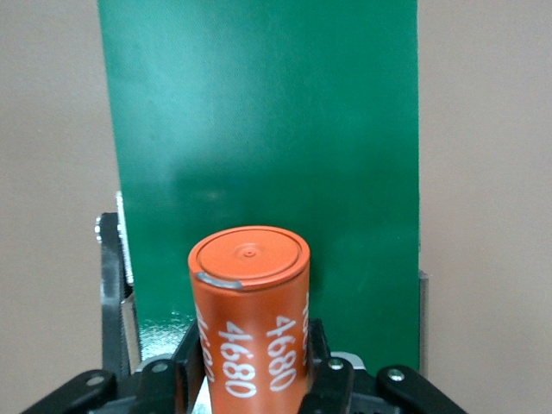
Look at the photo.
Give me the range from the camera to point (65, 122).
The range from the camera to point (65, 122) is 217 mm.
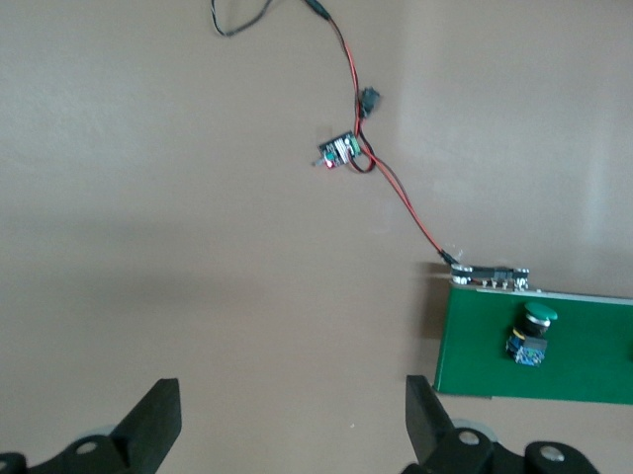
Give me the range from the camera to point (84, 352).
The range from the camera to point (84, 352) is 547 mm.
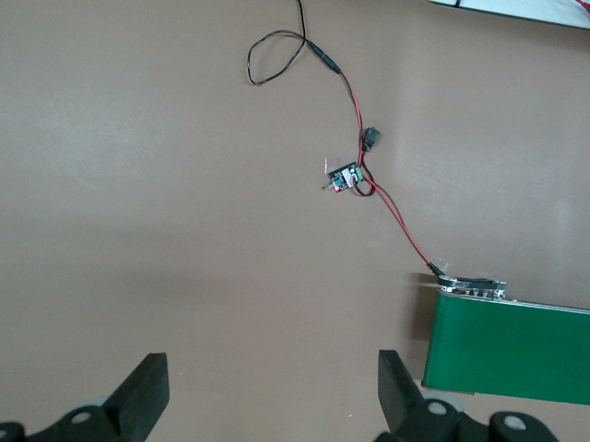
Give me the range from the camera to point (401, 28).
The range from the camera to point (401, 28) is 574 mm.
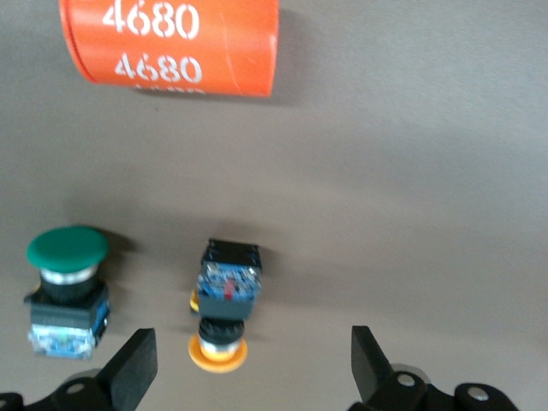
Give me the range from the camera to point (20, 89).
The range from the camera to point (20, 89) is 167 mm.
